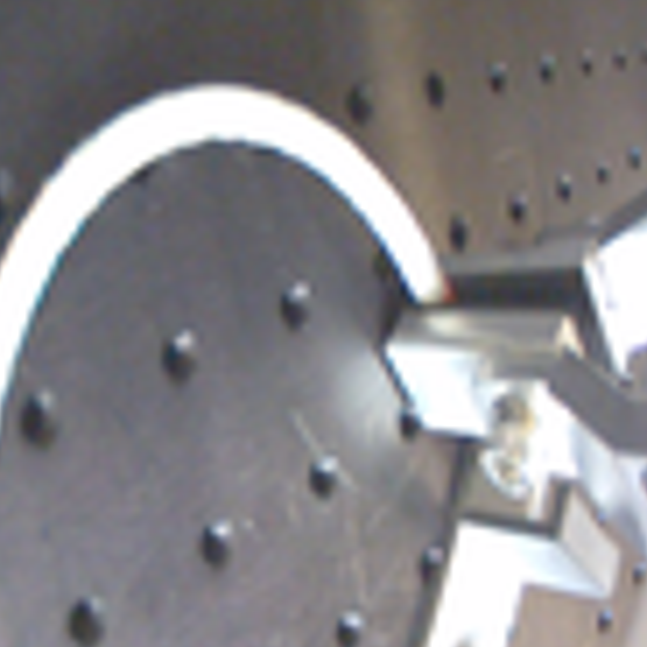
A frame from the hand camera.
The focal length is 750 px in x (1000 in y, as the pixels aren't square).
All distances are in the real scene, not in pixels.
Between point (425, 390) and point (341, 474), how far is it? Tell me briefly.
Approximately 0.8 in.
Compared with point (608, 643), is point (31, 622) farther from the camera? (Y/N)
N
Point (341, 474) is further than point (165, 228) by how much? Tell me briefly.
Close to 0.9 in.
